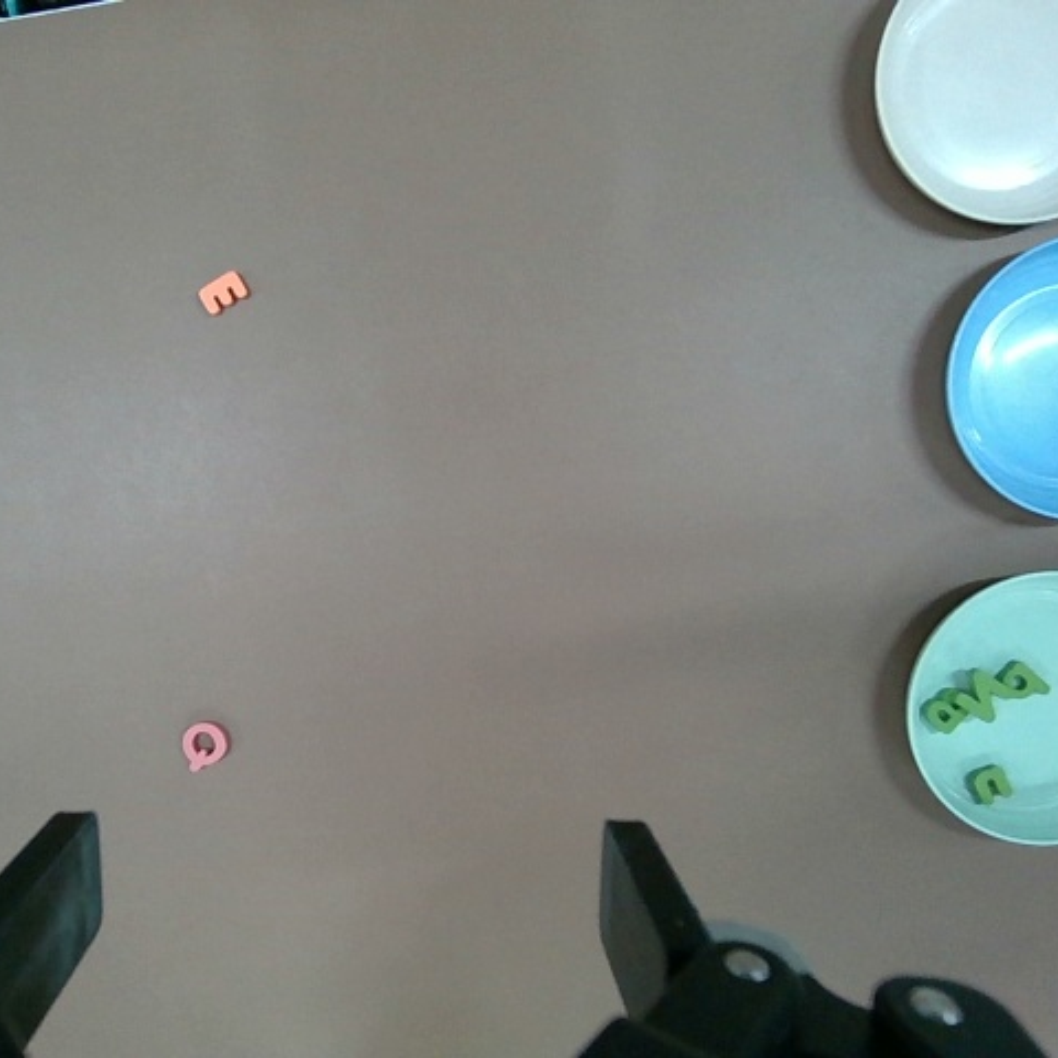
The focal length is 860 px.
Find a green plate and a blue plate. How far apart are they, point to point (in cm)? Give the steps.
Green plate: at (1039, 622), depth ≈ 61.4 cm
Blue plate: at (1028, 347), depth ≈ 60.1 cm
Difference in the image plane ≈ 19.8 cm
Depth difference = 61.4 − 60.1 = 1.3 cm
Distance = √(difference in the image plane² + depth difference²) = √(19.8² + 1.3²) = 19.8 cm
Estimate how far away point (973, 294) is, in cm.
60.6
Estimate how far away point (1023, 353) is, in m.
0.60
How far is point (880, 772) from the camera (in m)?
0.63
